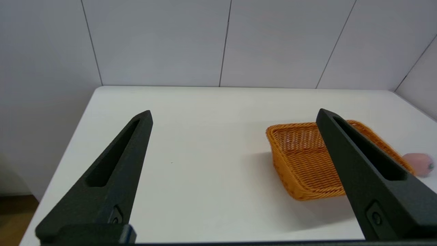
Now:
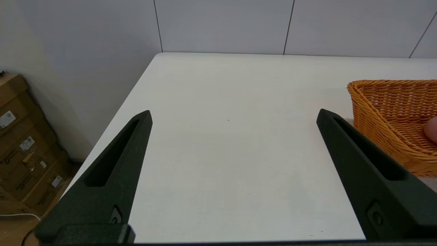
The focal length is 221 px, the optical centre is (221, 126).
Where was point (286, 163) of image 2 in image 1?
[221, 199]
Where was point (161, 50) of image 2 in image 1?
[101, 83]
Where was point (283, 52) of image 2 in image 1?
[219, 84]
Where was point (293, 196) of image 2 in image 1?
[226, 230]
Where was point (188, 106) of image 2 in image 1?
hidden
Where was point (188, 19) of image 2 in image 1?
[127, 57]
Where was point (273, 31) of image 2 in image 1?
[209, 67]
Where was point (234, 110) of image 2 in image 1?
[176, 151]
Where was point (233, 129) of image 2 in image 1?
[175, 171]
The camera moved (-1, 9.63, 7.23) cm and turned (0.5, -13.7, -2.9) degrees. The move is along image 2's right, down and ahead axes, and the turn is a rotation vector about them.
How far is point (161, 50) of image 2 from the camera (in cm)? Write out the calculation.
In image 1: (101, 83)
Lens distortion: small
Corrected for the turn = (101, 83) rotated by (-0.5, 13.7, 2.9) degrees = (165, 85)
Shift in y = 85 - 50 = 35 px
Pixels from centre = 85 - 126 = -41 px
Depth = (focal length * move down - pixels from centre * move ahead) / shift = (221 * 9.63 - (-41) * 7.23) / 35 = (2128.23 - (-296.43)) / 35 = 2424.66 / 35 = 69.3 cm
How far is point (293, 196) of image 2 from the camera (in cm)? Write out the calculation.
In image 1: (226, 230)
Lens distortion: small
Corrected for the turn = (226, 230) rotated by (-0.5, 13.7, 2.9) degrees = (275, 237)
Shift in y = 237 - 196 = 41 px
Pixels from centre = 237 - 126 = 111 px
Depth = (focal length * move down - pixels from centre * move ahead) / shift = (221 * 9.63 - 111 * 7.23) / 41 = (2128.23 - 802.53) / 41 = 1325.7 / 41 = 32.3 cm
